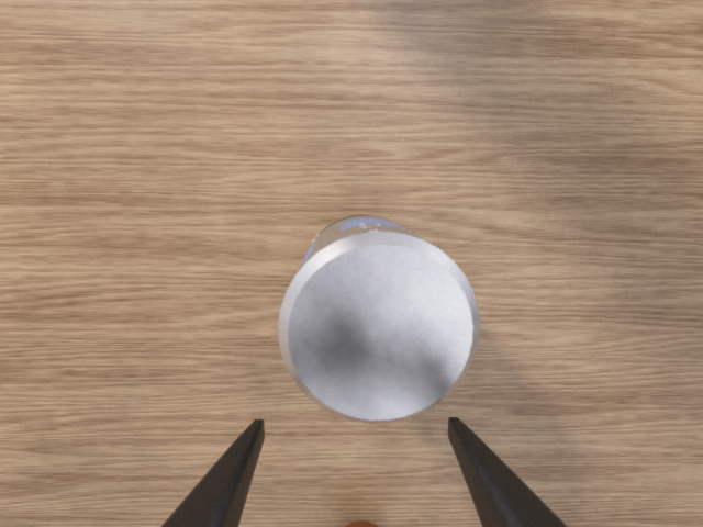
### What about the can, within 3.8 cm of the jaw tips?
No

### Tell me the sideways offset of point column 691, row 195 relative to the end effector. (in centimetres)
21.5 cm right

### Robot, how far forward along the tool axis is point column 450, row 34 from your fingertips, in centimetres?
Around 10.0 cm

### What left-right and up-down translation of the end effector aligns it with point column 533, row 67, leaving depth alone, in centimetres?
10.6 cm right; 16.5 cm up

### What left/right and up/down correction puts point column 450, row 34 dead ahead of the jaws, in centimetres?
5.7 cm right; 18.2 cm up

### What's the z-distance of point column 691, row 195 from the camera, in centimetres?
Around 24.2 cm

